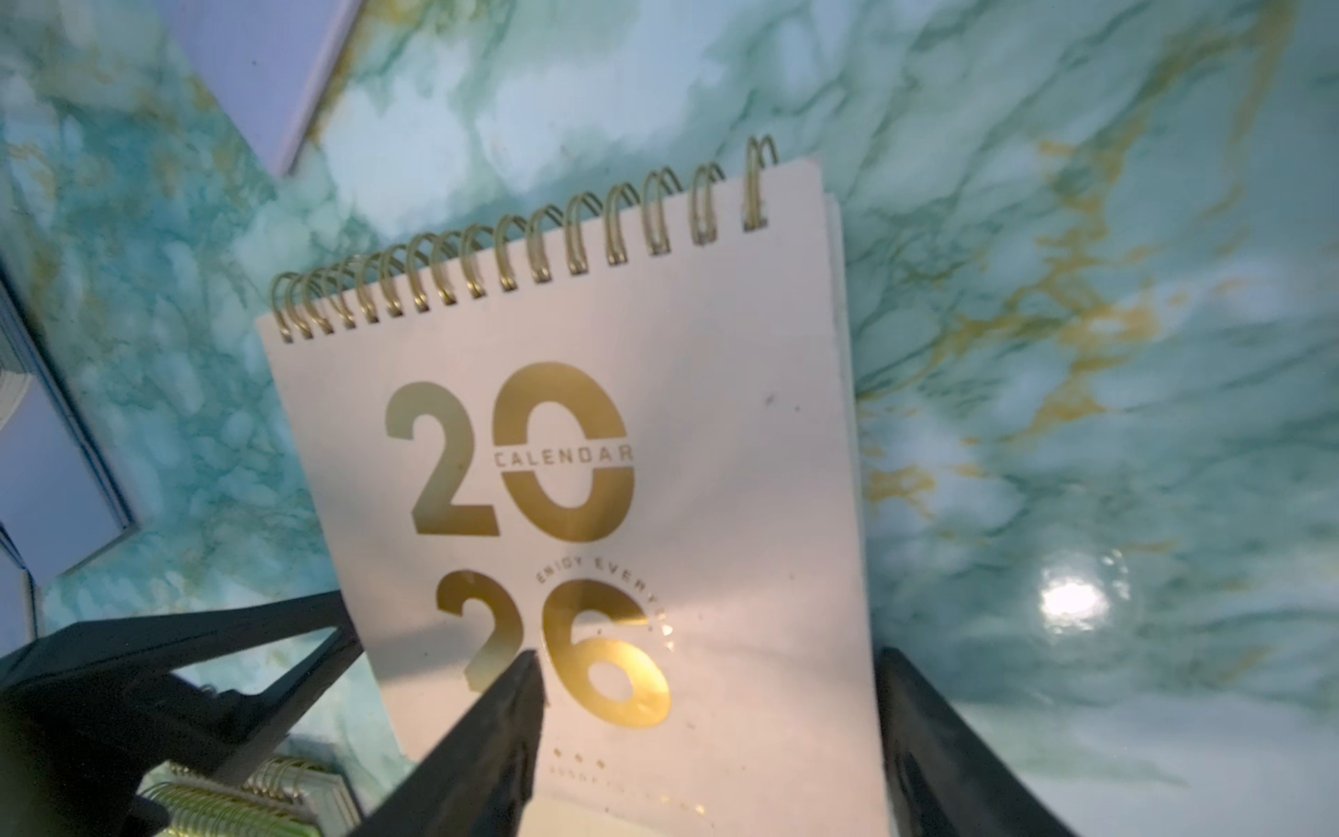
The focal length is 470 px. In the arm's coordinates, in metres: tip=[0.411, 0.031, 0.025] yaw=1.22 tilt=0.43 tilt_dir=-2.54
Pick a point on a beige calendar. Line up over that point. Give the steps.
Beige calendar: pixel (565, 388)
Going straight down, the gripper lands at: (706, 658)
Gap right in the picture ≈ -0.032 m
Gap up in the picture ≈ 0.053 m
Picture right, in the arm's axes = (cos(yaw), sin(yaw)) = (cos(1.22), sin(1.22)) = (0.344, 0.939)
Picture up, in the arm's axes = (-sin(yaw), cos(yaw)) = (-0.939, 0.344)
Move = gap right * picture right + gap up * picture up = -0.032 * (0.344, 0.939) + 0.053 * (-0.939, 0.344) = (-0.061, -0.012) m
Goal = tip + move = (0.411, 0.031) + (-0.061, -0.012) = (0.350, 0.019) m
Distance to move = sqrt((-0.061)^2 + (-0.012)^2) = 0.062 m
Lined up before the move (within 0.02 m)? 0.062 >= 0.02, so no
